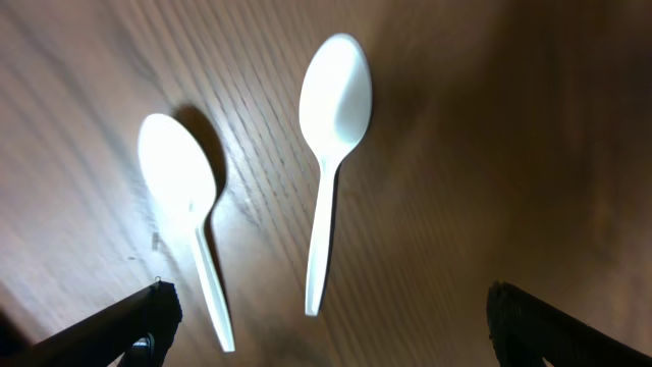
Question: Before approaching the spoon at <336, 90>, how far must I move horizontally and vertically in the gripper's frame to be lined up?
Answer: right: 0.5 cm, up: 4.0 cm

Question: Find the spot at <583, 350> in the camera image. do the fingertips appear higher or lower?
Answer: higher

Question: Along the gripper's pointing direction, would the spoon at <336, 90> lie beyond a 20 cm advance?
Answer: no

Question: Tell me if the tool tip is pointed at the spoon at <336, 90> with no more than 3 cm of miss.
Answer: no

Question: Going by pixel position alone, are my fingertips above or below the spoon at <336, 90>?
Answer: below

